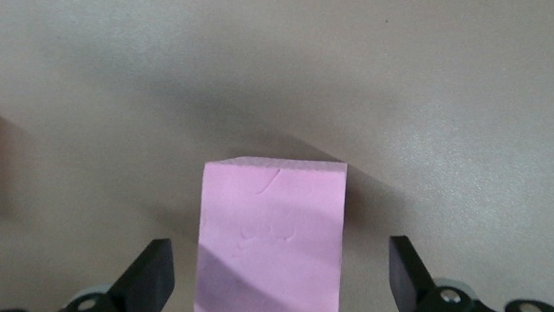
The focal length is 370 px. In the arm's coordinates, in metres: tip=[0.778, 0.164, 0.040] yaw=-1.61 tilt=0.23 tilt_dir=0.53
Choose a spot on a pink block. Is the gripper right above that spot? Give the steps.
Pink block: at (269, 264)
Going straight down, the gripper lands at: (281, 243)
Error right in the image ≈ -0.004 m
Error up in the image ≈ -0.006 m
Image right, in the arm's axes = (cos(yaw), sin(yaw)) = (cos(-1.61), sin(-1.61)) = (-0.039, -0.999)
Image up, in the arm's axes = (-sin(yaw), cos(yaw)) = (0.999, -0.039)
Move = error right * image right + error up * image up = -0.004 * (-0.039, -0.999) + (-0.006) * (0.999, -0.039) = (-0.006, 0.004) m
Target = tip + move = (0.778, 0.164) + (-0.006, 0.004) = (0.772, 0.168) m
Length of the move = sqrt((-0.006)^2 + 0.004^2) = 0.007 m
Lined up (within 0.02 m)? 0.007 < 0.02, so yes
